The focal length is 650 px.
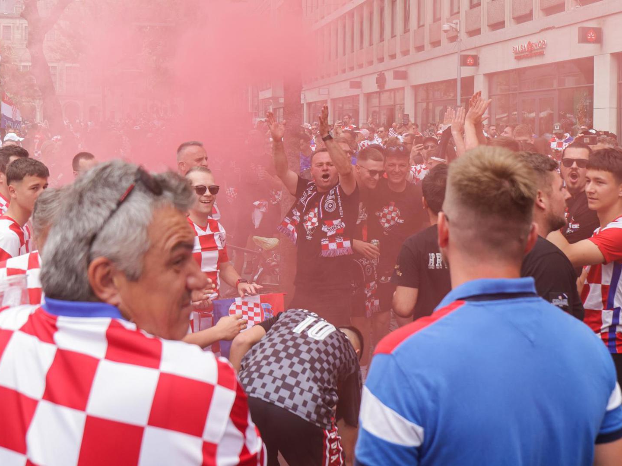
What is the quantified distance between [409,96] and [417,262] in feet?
85.4

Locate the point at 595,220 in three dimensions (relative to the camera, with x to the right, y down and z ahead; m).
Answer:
(1.89, -0.08, 4.27)

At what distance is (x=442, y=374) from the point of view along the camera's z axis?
54.7 inches

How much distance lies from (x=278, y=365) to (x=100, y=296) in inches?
61.5

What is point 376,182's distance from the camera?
595cm

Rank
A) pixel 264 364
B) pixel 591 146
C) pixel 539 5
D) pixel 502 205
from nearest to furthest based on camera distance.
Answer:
pixel 502 205 → pixel 264 364 → pixel 591 146 → pixel 539 5

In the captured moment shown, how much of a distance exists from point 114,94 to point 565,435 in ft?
45.4

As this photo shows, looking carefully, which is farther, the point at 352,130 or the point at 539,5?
the point at 539,5

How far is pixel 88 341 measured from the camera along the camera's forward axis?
1.29m

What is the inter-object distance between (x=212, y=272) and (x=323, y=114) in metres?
1.80

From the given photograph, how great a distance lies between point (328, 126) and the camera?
5276mm

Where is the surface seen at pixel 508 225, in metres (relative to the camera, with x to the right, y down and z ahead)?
(0.47, -0.02, 1.53)

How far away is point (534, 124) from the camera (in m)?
20.4

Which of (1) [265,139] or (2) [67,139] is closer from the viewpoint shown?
(1) [265,139]

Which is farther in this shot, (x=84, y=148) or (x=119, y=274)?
(x=84, y=148)

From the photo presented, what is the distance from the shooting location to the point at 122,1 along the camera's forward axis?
12.7m

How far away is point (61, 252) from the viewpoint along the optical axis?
1358 mm

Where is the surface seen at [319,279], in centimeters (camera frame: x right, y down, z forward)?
(7, 36, 511)

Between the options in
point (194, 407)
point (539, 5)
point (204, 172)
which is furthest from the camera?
point (539, 5)

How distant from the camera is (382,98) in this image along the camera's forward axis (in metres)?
32.0

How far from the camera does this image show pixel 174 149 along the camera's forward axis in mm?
11734

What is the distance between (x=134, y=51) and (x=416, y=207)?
888 cm

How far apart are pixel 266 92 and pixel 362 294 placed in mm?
7257
